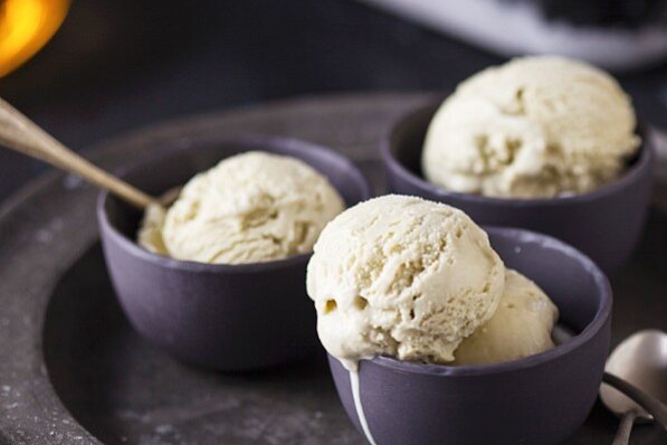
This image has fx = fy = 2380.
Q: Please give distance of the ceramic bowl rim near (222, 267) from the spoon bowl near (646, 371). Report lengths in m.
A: The vector from the ceramic bowl rim near (222, 267) to the spoon bowl near (646, 371) has a length of 0.13 m.
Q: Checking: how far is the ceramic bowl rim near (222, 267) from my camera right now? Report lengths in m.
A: The camera is separated from the ceramic bowl rim near (222, 267) by 0.71 m.
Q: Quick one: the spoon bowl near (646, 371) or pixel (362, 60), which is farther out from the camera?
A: Of the pair pixel (362, 60) and the spoon bowl near (646, 371), the one farther out is pixel (362, 60).
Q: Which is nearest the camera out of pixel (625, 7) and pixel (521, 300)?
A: Between pixel (625, 7) and pixel (521, 300), the one closer to the camera is pixel (521, 300).
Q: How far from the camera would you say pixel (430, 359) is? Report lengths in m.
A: From the look of it, pixel (430, 359) is 0.67 m from the camera.
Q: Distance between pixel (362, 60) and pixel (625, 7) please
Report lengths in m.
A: The actual distance between pixel (362, 60) and pixel (625, 7) is close to 0.12 m.
